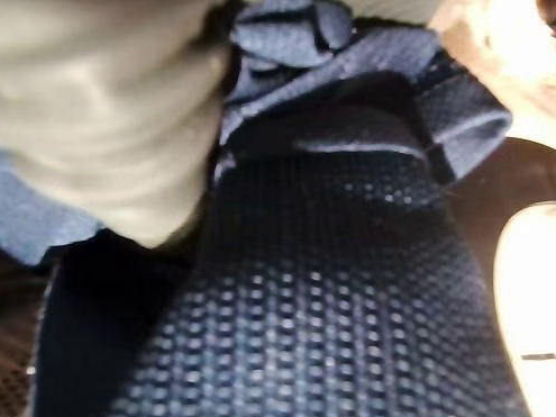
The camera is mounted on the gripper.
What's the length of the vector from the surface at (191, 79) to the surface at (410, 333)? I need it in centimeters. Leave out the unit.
6.0

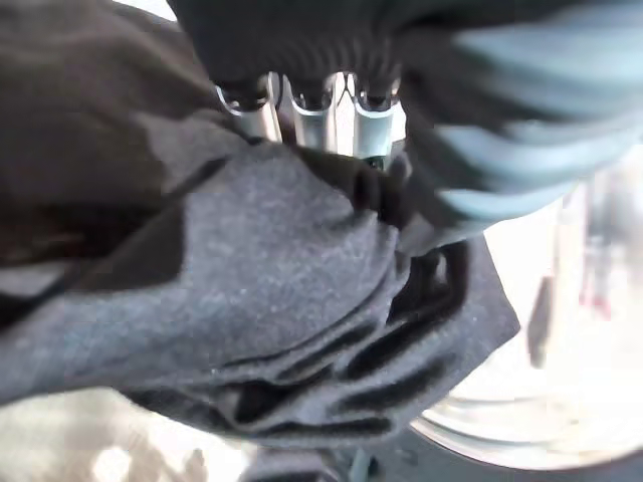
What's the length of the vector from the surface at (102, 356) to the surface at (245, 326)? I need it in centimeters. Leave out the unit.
3.4

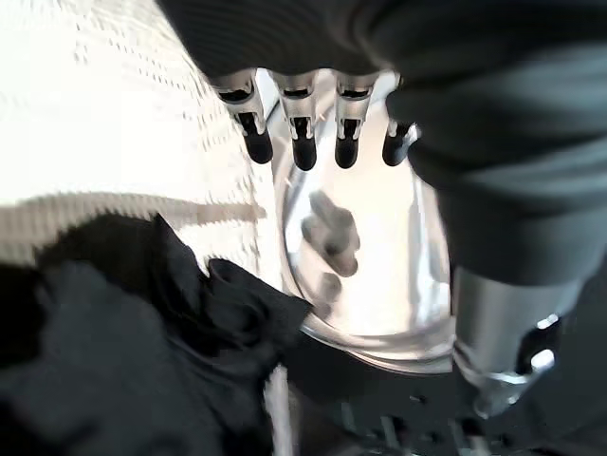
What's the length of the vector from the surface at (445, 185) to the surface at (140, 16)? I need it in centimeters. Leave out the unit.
29.3

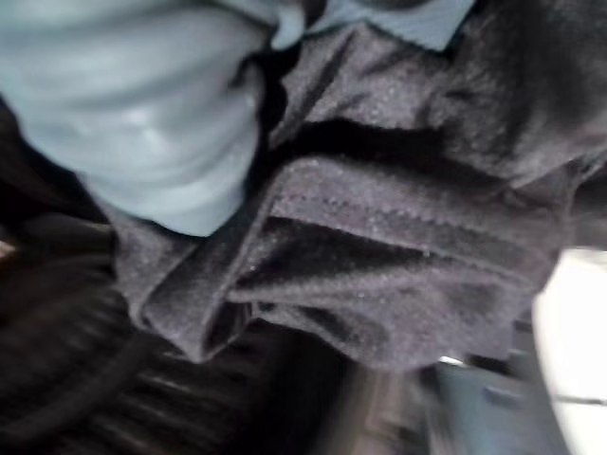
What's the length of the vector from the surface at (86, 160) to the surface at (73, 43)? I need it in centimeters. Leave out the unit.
2.6

